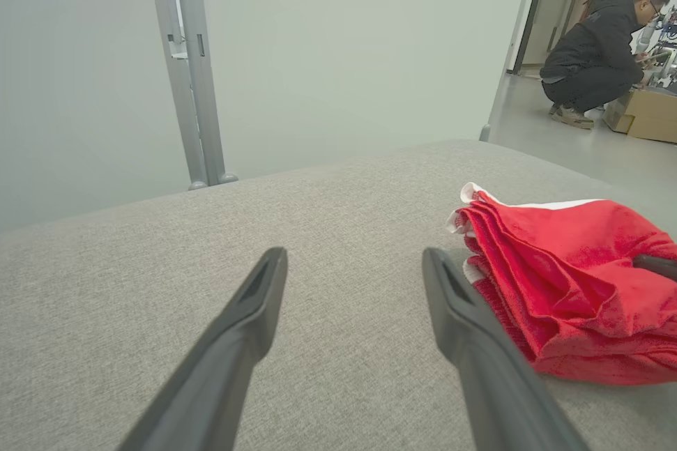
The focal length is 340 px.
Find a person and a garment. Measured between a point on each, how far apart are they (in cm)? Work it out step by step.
Person: at (595, 56), depth ~ 226.4 cm
Garment: at (595, 293), depth ~ 20.2 cm
Offset in the image plane ~ 204.0 cm
Depth offset = 226.4 - 20.2 = 206.2 cm
Total distance = sqrt(offset in the image plane**2 + depth offset**2) = sqrt(204.0**2 + 206.2**2) = 290.1 cm
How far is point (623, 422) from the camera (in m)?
0.199
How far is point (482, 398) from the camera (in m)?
0.069
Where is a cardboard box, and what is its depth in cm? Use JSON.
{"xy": [671, 116], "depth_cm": 239.0}
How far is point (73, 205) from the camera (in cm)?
57.9
